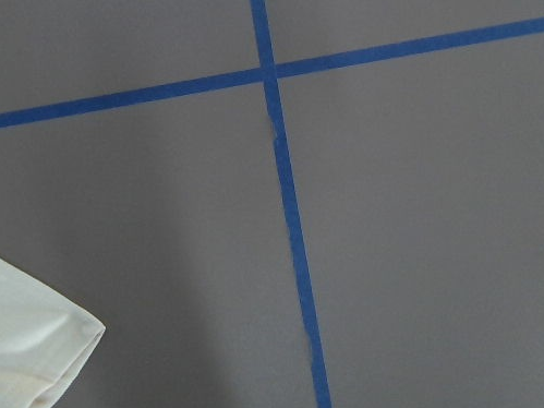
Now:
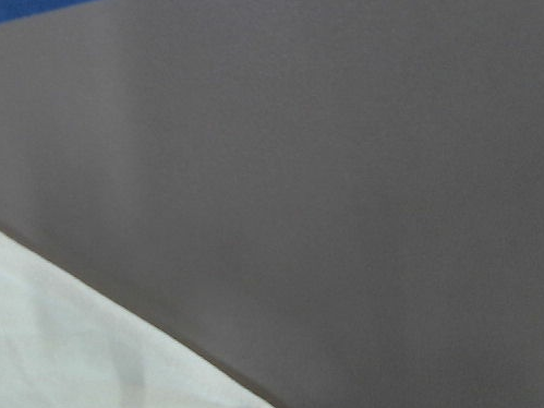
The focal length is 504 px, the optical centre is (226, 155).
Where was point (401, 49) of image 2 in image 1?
[145, 153]
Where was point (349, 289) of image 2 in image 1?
[124, 258]
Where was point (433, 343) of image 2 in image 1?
[159, 280]
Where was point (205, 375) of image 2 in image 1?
[59, 300]
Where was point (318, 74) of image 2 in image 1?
[110, 163]
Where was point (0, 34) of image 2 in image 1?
out of view
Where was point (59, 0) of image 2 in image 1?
out of view
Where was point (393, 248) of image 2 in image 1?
[142, 239]
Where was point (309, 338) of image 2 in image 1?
[106, 281]
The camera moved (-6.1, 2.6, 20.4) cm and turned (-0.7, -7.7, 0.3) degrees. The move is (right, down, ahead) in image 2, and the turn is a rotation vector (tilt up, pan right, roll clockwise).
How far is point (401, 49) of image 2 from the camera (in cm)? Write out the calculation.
In image 1: (145, 153)
Lens distortion: small
Corrected for the turn = (145, 153) rotated by (0.7, 7.7, -0.3) degrees = (213, 147)
Disparity in x = 213 - 401 = -188 px
Pixels from centre = 213 - 226 = -13 px
Depth = (focal length * move right - pixels from centre * move ahead) / disparity = (504 * (-6.1) - (-13) * 20.4) / (-188) = (-3074.4 - (-265.2)) / (-188) = -2809.2 / (-188) = 14.9 cm
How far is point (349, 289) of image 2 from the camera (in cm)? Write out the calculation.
In image 1: (124, 258)
Lens distortion: small
Corrected for the turn = (124, 258) rotated by (0.7, 7.7, -0.3) degrees = (194, 250)
Disparity in x = 194 - 349 = -155 px
Pixels from centre = 194 - 226 = -32 px
Depth = (focal length * move right - pixels from centre * move ahead) / disparity = (504 * (-6.1) - (-32) * 20.4) / (-155) = (-3074.4 - (-652.8)) / (-155) = -2421.6 / (-155) = 15.6 cm
